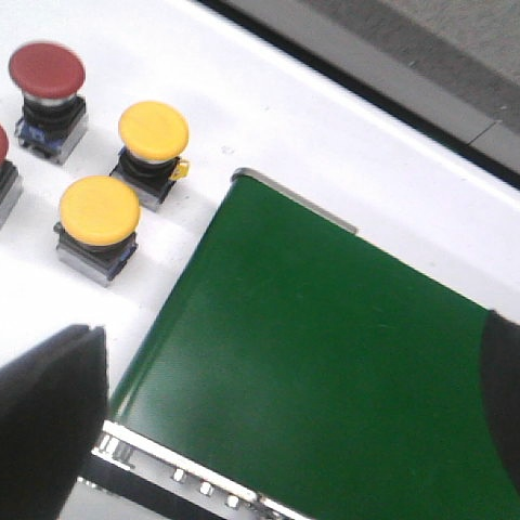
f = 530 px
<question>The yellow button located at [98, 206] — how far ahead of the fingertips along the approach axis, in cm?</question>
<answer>~16.2 cm</answer>
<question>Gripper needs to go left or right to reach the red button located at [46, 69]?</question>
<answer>left</answer>
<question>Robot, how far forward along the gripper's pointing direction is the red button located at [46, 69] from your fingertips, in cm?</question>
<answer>~20.5 cm</answer>
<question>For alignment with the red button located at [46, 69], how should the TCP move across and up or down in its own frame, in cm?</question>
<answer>left by 13.0 cm; up by 5.5 cm</answer>
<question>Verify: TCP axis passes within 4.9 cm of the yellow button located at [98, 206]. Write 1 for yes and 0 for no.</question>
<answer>0</answer>
